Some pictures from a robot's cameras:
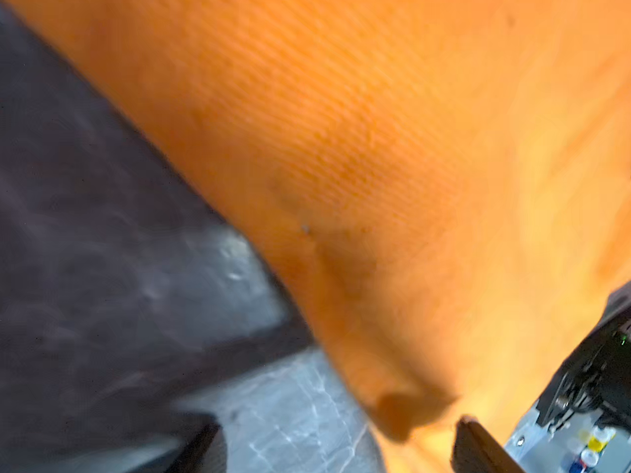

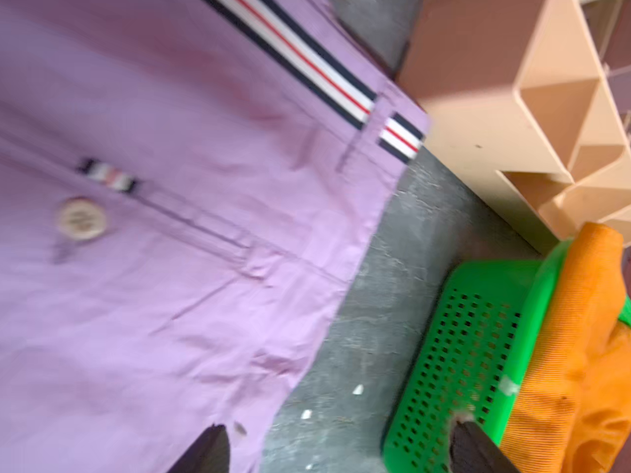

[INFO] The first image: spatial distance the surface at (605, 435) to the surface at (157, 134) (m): 0.832
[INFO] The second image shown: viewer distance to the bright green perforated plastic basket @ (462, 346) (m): 0.250
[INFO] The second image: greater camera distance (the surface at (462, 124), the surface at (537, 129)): surface at (462, 124)
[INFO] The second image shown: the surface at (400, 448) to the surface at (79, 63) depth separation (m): 0.132
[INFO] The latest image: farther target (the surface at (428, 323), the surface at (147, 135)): surface at (428, 323)
